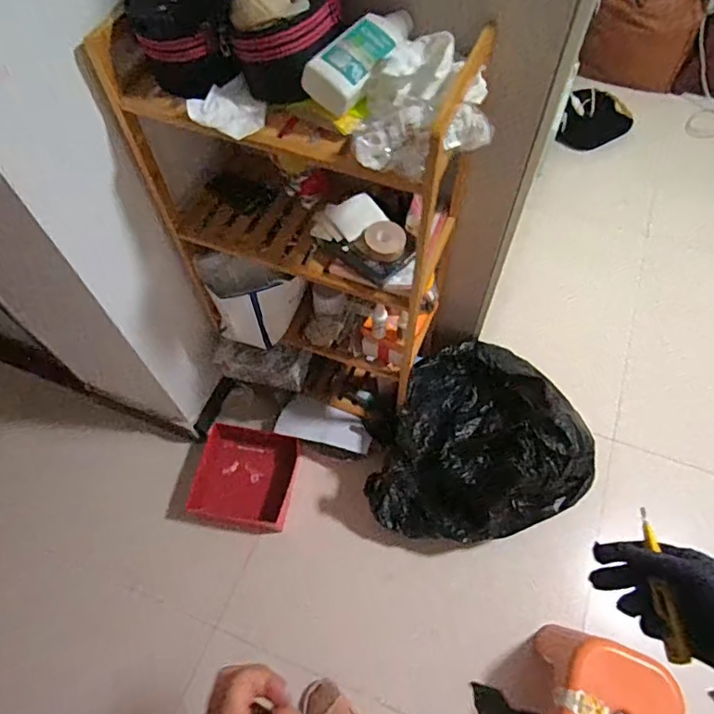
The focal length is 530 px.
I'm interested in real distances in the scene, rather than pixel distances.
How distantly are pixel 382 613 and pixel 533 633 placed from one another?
40.3 centimetres

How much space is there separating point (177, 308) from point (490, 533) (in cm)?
95.5

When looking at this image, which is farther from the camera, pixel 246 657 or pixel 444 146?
pixel 246 657

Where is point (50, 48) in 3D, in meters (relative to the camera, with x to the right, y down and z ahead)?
(-0.414, -0.417, 0.720)

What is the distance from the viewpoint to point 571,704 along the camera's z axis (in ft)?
3.37

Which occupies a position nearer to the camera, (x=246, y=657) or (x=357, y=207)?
(x=357, y=207)

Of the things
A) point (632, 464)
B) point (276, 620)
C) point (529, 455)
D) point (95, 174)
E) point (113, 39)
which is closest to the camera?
point (113, 39)

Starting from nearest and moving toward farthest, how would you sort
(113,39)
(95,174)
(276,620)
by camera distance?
(113,39), (95,174), (276,620)

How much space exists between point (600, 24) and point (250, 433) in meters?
2.21

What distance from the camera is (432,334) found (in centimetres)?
150.7

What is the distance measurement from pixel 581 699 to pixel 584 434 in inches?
22.51

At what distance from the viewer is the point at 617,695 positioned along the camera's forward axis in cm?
104.2

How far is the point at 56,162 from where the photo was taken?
78.4cm

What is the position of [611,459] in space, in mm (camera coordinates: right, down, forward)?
(781, 315, 1597)

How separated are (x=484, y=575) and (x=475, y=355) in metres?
0.61

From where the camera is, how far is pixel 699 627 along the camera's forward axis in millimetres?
437

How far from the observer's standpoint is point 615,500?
1541 millimetres

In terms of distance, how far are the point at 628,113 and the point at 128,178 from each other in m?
2.31

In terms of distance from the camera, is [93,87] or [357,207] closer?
[93,87]

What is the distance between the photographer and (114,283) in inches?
39.41

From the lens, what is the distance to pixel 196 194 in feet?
3.67

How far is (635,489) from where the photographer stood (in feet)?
5.15

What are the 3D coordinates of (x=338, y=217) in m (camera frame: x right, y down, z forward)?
(-0.034, -0.266, 0.999)
